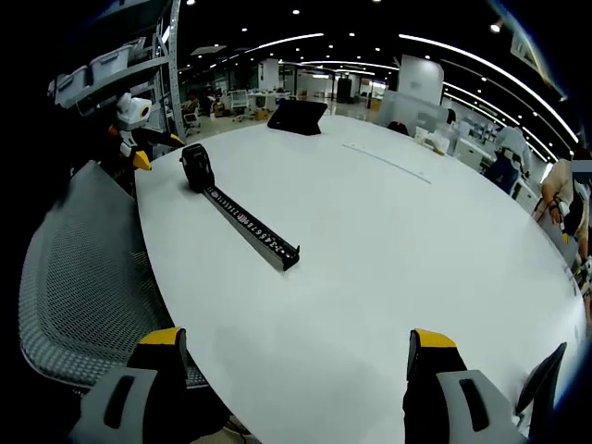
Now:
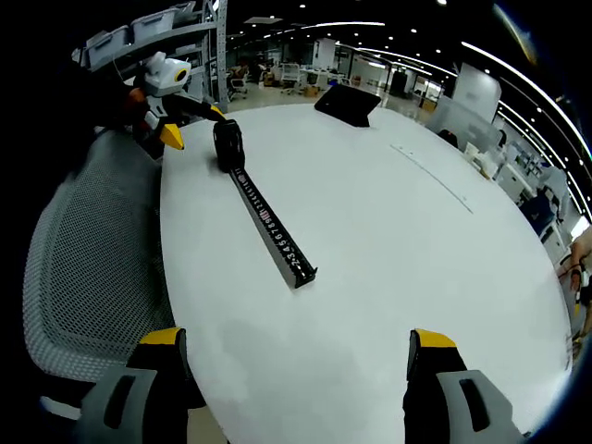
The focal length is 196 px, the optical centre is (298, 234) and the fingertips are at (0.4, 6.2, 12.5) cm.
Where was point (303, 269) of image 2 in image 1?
[287, 252]
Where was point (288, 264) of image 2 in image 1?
[272, 251]
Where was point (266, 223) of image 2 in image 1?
[245, 224]
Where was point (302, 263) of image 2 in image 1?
[284, 247]
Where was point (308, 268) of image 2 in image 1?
[291, 250]
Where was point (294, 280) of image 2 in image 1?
[281, 263]
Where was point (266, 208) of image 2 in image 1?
[243, 212]
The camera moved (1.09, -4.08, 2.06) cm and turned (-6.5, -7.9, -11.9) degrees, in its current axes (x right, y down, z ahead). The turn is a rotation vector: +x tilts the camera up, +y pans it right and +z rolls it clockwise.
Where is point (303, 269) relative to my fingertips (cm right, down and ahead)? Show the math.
Match in image 1: (287, 252)
Lens distortion: small
Corrected for the turn = (287, 252) rotated by (6.5, 7.9, 11.9) degrees = (313, 230)
Parallax in y = 230 - 269 = -39 px
Pixels from centre = 230 - 234 = -4 px
Depth = (focal length · move down - pixels from centre · move ahead) / parallax = (196 · (-4.08) - (-4) · 2.06) / (-39) = (-799.68 - (-8.24)) / (-39) = -791.44 / (-39) = 20.3 cm
Right of the camera = (x - centre x) · depth / focal length = (303 - 298) · 20.3 / 196 = 0.5 cm
Down from the camera = (y - centre y) · depth / focal length = (269 - 234) · 20.3 / 196 = 3.6 cm
Offset = (right, down, depth) - fingertips = (0.5, 3.6, 20.3) - (0.4, 6.2, 12.5) = (0.1, -2.6, 7.8) cm
Between the fingers? no
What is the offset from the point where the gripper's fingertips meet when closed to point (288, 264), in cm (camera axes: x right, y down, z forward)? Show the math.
Match in image 1: (272, 251)
Lens distortion: small
Corrected for the turn = (272, 251) rotated by (6.5, 7.9, 11.9) degrees = (298, 226)
Parallax in y = 226 - 264 = -38 px
Pixels from centre = 226 - 234 = -8 px
Depth = (focal length · move down - pixels from centre · move ahead) / parallax = (196 · (-4.08) - (-8) · 2.06) / (-38) = (-799.68 - (-16.48)) / (-38) = -783.2 / (-38) = 20.6 cm
Right of the camera = (x - centre x) · depth / focal length = (288 - 298) · 20.6 / 196 = -1.1 cm
Down from the camera = (y - centre y) · depth / focal length = (264 - 234) · 20.6 / 196 = 3.2 cm
Offset = (right, down, depth) - fingertips = (-1.1, 3.2, 20.6) - (0.4, 6.2, 12.5) = (-1.5, -3.0, 8.1) cm
Between the fingers? no
